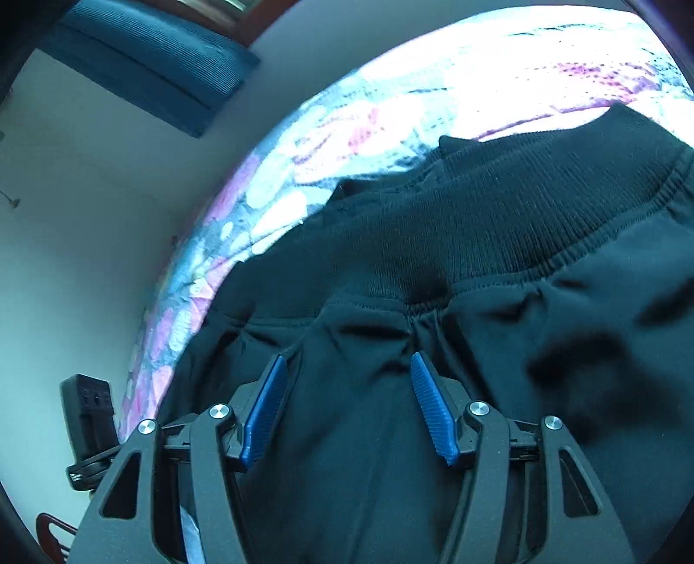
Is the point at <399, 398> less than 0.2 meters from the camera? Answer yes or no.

yes

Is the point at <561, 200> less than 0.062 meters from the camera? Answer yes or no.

no

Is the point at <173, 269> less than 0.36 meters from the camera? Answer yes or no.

no

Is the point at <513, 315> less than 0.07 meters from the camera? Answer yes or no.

no

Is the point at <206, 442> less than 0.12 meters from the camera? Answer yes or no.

yes

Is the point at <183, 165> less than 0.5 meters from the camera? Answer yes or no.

no

